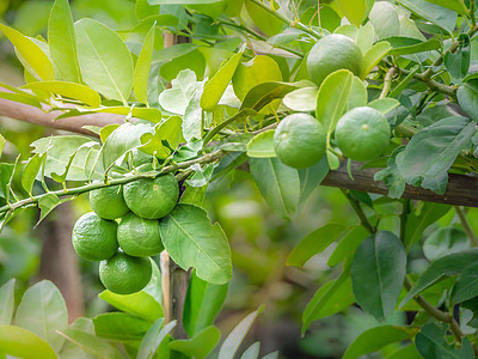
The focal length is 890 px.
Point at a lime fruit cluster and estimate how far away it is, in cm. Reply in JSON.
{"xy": [126, 230], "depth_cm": 71.9}
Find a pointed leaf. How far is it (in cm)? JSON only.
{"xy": [104, 60], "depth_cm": 76.5}
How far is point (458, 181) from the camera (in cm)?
82.8
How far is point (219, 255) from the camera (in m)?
0.712
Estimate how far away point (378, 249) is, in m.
0.986
